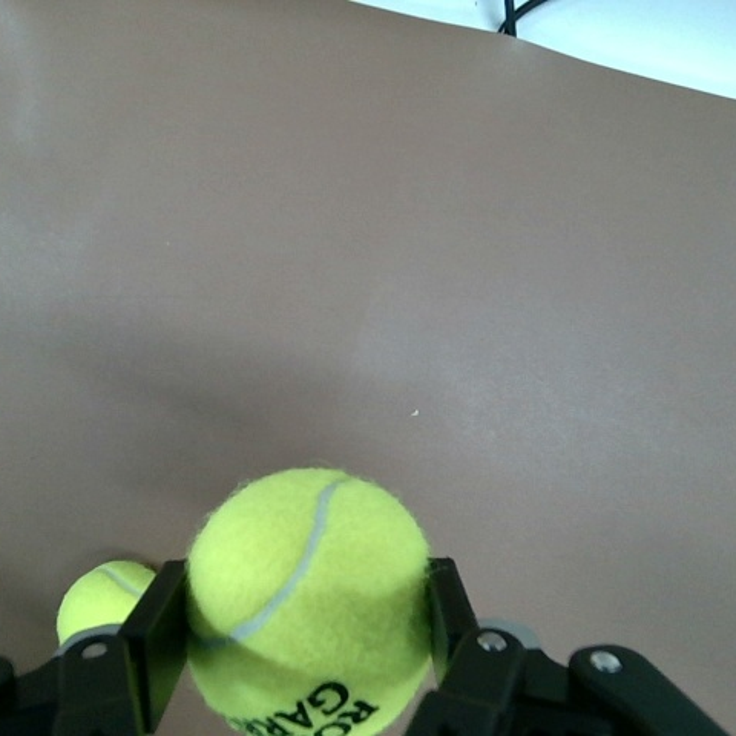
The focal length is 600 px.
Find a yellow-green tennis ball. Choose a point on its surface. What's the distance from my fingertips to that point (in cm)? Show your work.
Where the fingertips would meet: pixel (309, 586), depth ≈ 16.4 cm
Yellow-green tennis ball: pixel (308, 643), depth ≈ 12.2 cm
Forward = object depth - fingertip depth = 12.2 - 16.4 = -4.2 cm
Right of the fingertips ≈ 0.3 cm
Down from the fingertips ≈ -0.3 cm
Distance = √(forward² + right² + down²) = √((-4.2)² + 0.3² + (-0.3)²) = 4.2 cm
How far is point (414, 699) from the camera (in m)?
0.300
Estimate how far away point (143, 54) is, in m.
0.423
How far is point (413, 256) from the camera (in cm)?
40.5
